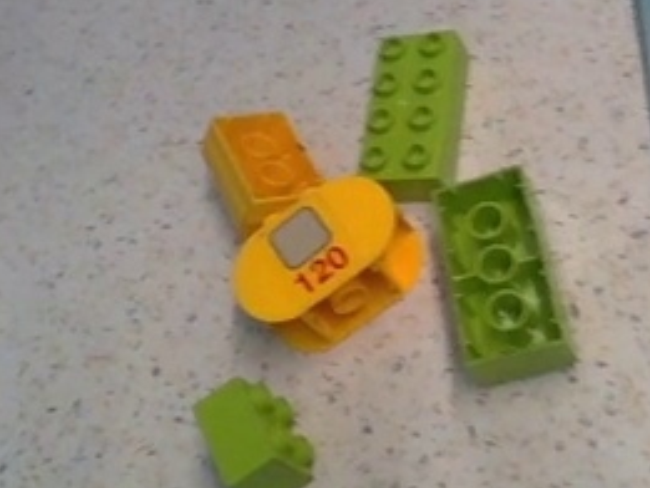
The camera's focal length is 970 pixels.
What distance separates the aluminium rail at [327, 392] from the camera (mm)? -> no aluminium rail in view
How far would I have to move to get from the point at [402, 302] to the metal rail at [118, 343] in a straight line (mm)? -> not in view
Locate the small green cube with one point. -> [255, 441]
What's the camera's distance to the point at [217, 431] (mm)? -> about 319 mm
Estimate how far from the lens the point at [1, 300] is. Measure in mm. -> about 425 mm
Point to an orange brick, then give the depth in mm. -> [262, 153], 367 mm
